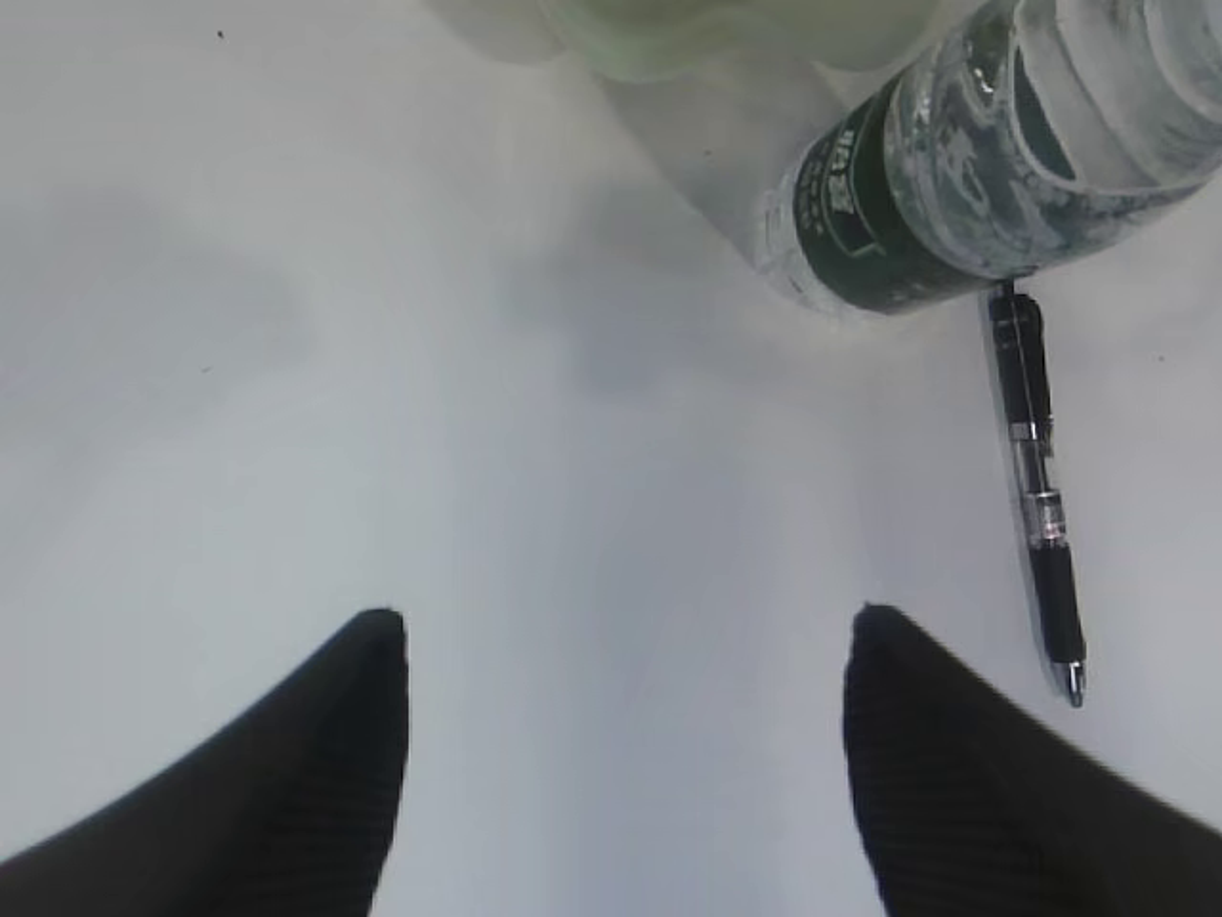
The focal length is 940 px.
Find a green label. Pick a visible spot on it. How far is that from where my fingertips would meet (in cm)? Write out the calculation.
Where the fingertips would meet: at (628, 675), depth ≈ 12.0 cm
Green label: at (860, 243), depth ≈ 23.3 cm
Forward = object depth - fingertip depth = 23.3 - 12.0 = 11.3 cm
Right of the fingertips ≈ 5.9 cm
Down from the fingertips ≈ -7.7 cm
Straight-line distance = √(forward² + right² + down²) = √(11.3² + 5.9² + (-7.7)²) = 14.9 cm
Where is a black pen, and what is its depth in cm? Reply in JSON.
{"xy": [1016, 316], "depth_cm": 31.0}
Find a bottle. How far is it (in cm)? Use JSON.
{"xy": [1051, 128], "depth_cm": 17.0}
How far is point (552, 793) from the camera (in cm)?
28.0
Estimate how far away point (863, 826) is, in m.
0.113
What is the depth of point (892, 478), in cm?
30.8
